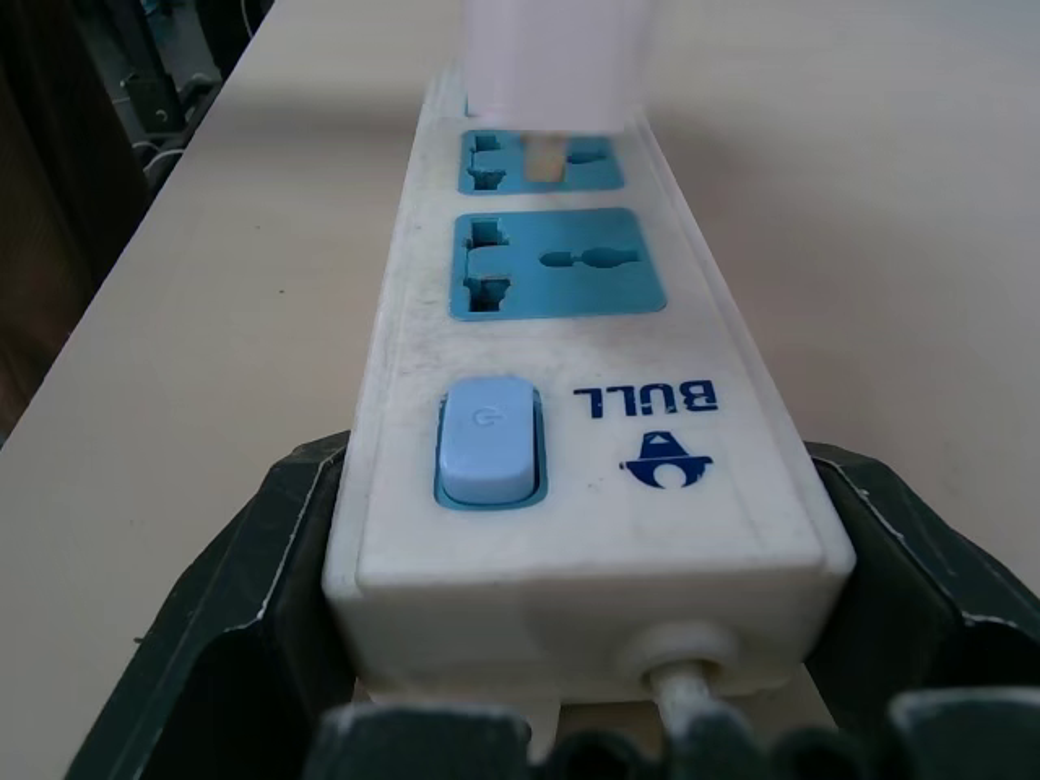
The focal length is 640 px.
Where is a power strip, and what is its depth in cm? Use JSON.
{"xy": [582, 504], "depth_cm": 7.0}
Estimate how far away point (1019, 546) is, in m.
0.111
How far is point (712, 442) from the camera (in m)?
0.074
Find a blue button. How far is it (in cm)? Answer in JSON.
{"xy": [485, 459], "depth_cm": 7.1}
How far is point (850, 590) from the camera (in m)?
0.068
